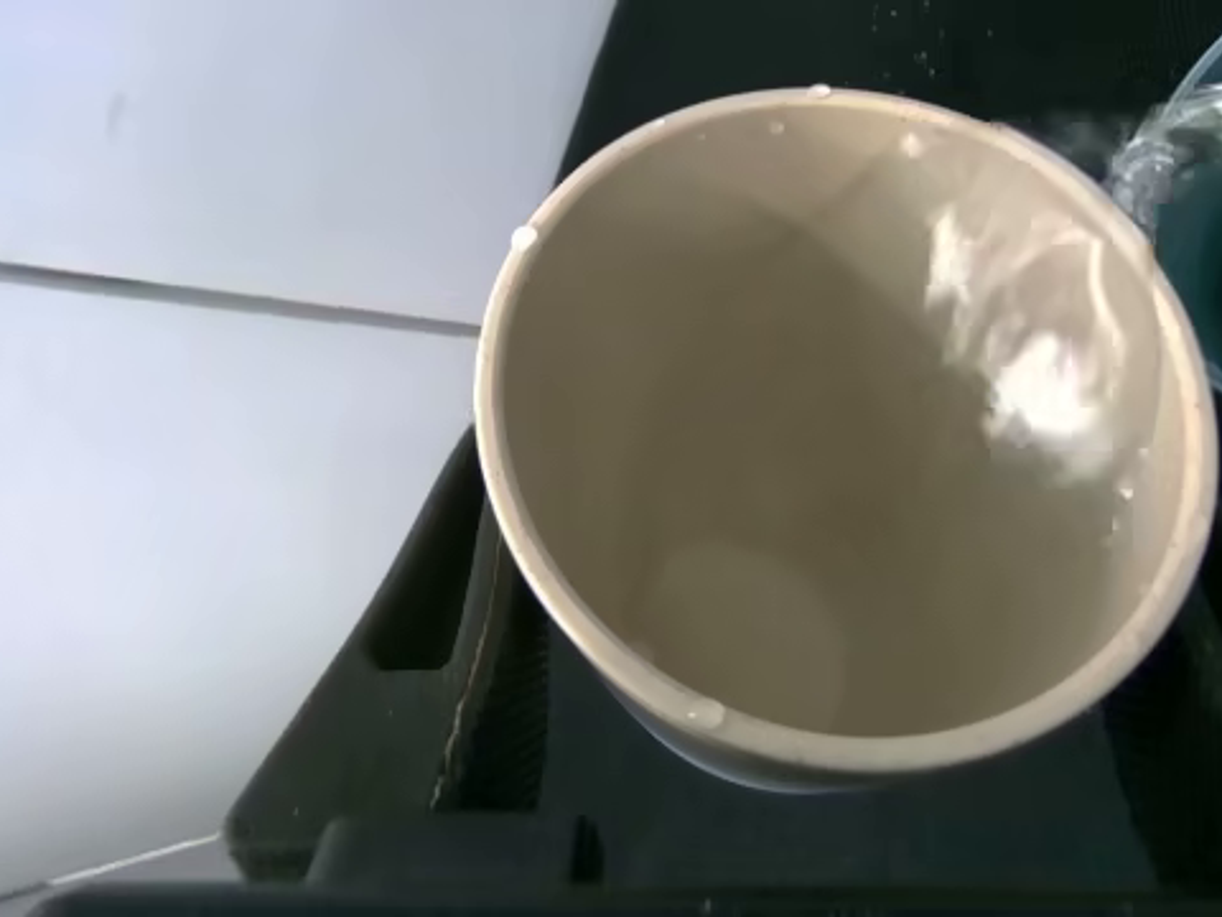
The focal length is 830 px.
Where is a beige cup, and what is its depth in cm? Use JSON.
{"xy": [856, 342], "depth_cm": 12.2}
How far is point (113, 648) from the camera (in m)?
0.417
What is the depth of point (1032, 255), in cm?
9.7
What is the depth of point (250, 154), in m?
0.336
